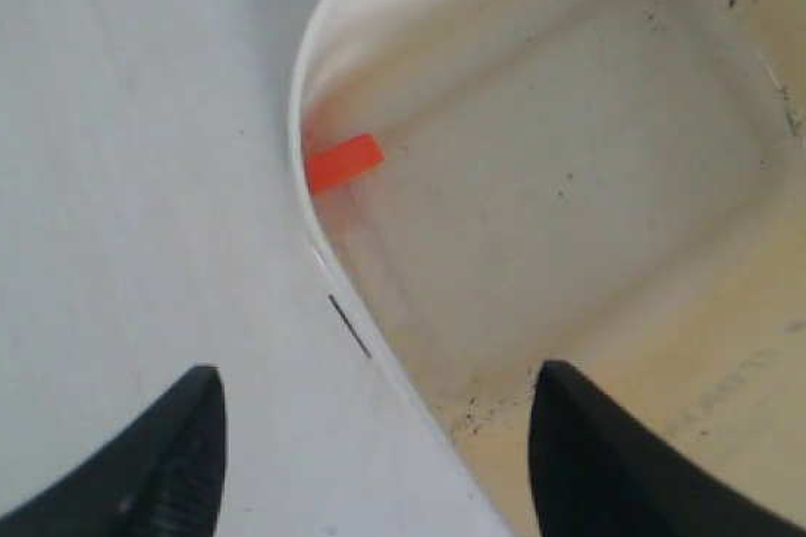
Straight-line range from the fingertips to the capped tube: 17 cm.
